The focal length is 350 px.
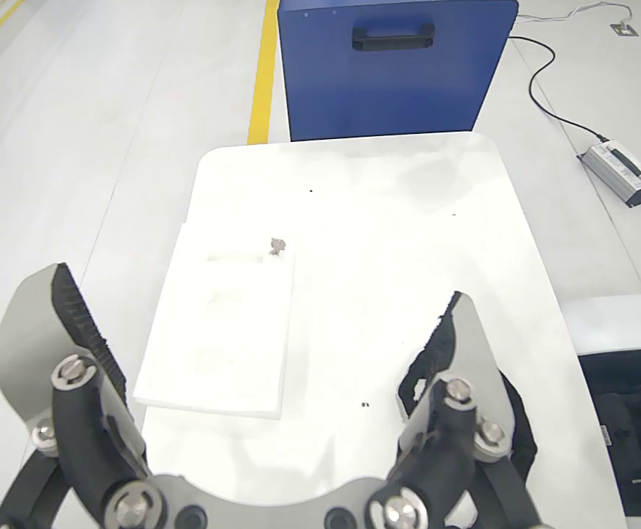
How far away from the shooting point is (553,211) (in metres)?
1.42

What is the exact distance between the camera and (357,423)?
461mm

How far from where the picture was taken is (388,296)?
56.2 cm

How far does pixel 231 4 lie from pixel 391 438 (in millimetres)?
2896

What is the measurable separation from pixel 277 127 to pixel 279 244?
1289 millimetres

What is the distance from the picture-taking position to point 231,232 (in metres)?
0.59

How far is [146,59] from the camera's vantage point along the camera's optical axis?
6.861 ft

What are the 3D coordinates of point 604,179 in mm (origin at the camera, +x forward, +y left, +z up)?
(1478, -1098, 330)

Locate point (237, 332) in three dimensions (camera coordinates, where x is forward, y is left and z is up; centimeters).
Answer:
(49.5, 11.9, -9.8)

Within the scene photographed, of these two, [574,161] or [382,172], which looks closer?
[382,172]

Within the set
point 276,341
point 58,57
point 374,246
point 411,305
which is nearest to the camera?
point 276,341

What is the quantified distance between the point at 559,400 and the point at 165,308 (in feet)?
1.82

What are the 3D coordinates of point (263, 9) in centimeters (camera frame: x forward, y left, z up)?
(232.8, 37.1, 171.0)

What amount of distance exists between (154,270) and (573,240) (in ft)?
5.02

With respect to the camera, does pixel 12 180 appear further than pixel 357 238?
Yes

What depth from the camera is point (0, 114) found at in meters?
1.89

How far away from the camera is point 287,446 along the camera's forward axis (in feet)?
1.46

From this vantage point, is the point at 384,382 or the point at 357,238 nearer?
the point at 384,382

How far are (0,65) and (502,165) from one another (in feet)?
11.03

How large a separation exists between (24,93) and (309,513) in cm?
293.6

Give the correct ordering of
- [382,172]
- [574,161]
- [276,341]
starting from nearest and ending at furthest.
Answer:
1. [276,341]
2. [382,172]
3. [574,161]

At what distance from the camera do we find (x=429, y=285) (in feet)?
1.88

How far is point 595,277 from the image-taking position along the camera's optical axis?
1266 mm
